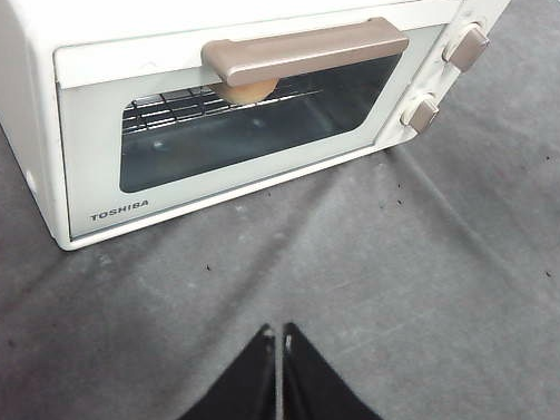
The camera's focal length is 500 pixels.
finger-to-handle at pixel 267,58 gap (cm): 17.7
